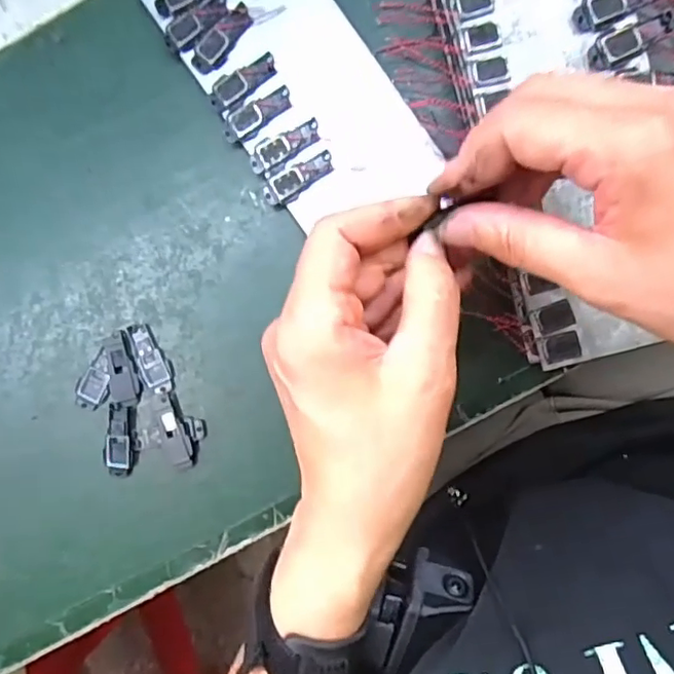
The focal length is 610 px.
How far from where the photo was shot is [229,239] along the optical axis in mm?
329

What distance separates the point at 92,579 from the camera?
13.16 inches

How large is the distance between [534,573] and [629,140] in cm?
16.1

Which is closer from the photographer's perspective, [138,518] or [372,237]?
[372,237]

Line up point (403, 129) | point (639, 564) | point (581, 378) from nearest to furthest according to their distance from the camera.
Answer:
point (639, 564)
point (403, 129)
point (581, 378)

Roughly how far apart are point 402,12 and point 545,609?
28.3cm

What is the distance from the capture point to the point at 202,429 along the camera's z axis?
12.98 inches

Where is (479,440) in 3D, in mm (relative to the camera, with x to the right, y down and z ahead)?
(104, 75, 445)

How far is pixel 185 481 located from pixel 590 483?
0.212 meters

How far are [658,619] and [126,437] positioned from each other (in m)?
0.258

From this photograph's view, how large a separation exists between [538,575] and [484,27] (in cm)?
24.2

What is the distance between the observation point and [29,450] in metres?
0.338

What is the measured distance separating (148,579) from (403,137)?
0.272m

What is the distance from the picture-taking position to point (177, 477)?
330mm

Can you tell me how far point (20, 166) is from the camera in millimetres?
337

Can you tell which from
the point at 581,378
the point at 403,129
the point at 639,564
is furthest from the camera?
the point at 581,378

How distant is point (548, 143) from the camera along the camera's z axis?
19.0 cm

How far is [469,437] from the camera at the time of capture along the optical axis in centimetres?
44.8

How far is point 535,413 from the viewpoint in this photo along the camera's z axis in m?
0.451

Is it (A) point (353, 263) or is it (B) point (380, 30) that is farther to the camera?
(B) point (380, 30)

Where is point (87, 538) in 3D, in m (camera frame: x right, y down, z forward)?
(-0.138, 0.112, 0.337)

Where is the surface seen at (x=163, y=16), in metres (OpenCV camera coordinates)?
(-0.091, -0.168, 0.320)

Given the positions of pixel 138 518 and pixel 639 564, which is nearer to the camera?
pixel 639 564
